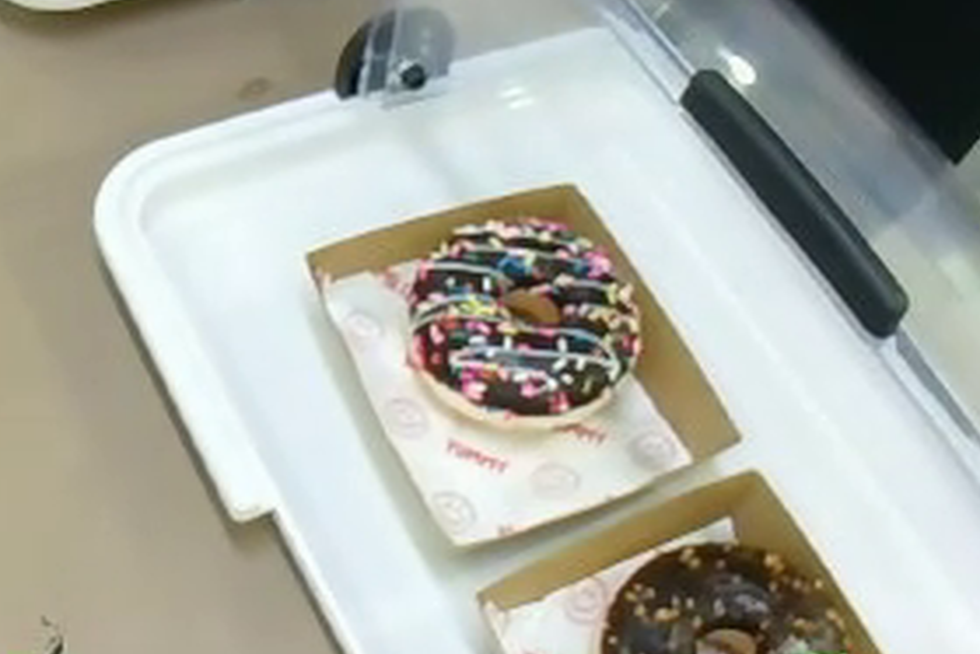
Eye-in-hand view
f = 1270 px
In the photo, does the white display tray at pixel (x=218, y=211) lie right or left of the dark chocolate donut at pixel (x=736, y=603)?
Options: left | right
left
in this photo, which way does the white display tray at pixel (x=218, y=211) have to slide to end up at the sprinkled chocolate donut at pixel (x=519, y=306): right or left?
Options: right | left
right
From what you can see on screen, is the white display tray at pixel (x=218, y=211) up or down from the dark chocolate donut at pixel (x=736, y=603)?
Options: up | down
up
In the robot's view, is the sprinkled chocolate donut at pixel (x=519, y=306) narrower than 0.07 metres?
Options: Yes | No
No
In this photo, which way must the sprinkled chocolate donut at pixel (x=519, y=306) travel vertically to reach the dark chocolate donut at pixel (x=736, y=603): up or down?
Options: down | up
down
